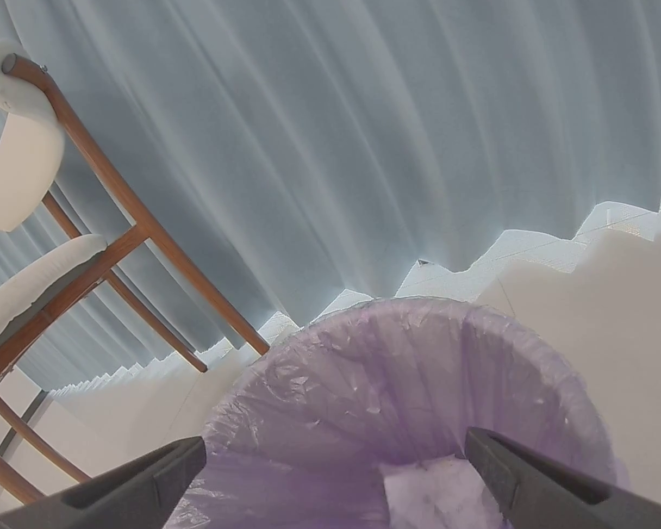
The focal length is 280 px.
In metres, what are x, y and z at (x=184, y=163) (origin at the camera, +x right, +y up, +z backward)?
(-0.260, 0.185, -0.465)

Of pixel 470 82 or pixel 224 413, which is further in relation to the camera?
pixel 470 82

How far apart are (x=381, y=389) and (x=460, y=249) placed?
355 mm

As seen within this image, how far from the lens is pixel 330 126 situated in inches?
16.46

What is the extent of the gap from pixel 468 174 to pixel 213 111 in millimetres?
450

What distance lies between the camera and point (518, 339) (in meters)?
0.120

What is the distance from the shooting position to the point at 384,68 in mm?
361

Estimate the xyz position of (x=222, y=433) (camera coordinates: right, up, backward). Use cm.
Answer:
(-7.3, -11.0, -15.9)

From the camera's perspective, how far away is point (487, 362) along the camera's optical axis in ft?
0.480

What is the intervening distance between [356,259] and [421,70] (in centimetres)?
32.1

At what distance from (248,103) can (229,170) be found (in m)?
0.135

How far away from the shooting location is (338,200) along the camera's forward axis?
451 millimetres

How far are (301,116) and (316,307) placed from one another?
15.07 inches

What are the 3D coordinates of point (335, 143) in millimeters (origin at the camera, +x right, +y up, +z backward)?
(7, 188, -425)

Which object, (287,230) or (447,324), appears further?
(287,230)

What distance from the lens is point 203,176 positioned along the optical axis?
480mm

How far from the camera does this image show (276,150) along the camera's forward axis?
1.739ft

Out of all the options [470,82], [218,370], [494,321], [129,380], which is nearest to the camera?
[494,321]

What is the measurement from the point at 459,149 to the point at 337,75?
0.729 feet

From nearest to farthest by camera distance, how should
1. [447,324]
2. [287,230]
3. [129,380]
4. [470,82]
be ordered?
1. [447,324]
2. [470,82]
3. [287,230]
4. [129,380]

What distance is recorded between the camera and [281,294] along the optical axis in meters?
0.587

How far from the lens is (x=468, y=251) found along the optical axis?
1.534 feet

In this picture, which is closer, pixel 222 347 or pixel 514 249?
pixel 514 249
